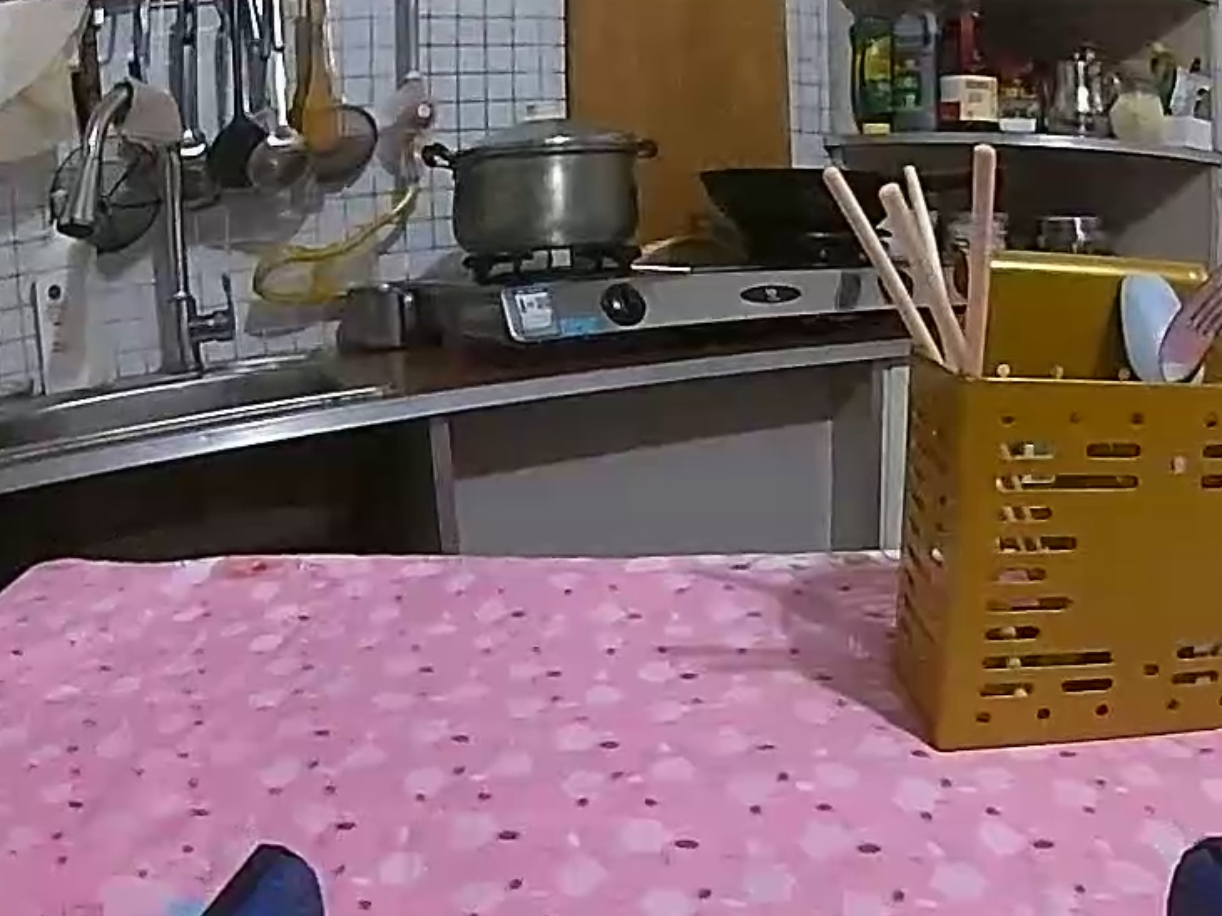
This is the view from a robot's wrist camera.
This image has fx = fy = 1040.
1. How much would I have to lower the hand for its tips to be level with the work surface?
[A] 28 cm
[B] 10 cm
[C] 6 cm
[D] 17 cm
B
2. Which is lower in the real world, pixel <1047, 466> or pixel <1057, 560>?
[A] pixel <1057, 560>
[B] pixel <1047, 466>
A
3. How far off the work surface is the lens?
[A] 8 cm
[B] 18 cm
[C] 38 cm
B
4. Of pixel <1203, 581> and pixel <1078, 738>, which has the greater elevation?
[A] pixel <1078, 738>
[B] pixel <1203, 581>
B
